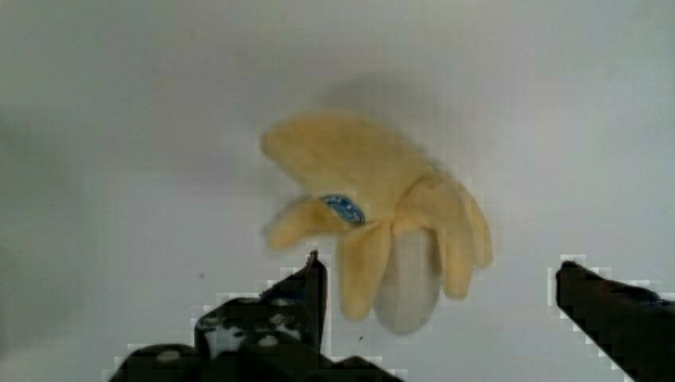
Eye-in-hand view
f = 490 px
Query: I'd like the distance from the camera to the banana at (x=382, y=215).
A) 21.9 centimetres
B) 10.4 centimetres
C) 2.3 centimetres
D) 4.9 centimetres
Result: A)
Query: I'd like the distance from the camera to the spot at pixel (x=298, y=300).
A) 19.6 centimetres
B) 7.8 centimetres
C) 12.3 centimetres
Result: C)
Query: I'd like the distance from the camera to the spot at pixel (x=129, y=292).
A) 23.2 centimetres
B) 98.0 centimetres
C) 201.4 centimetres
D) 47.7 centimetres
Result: A)
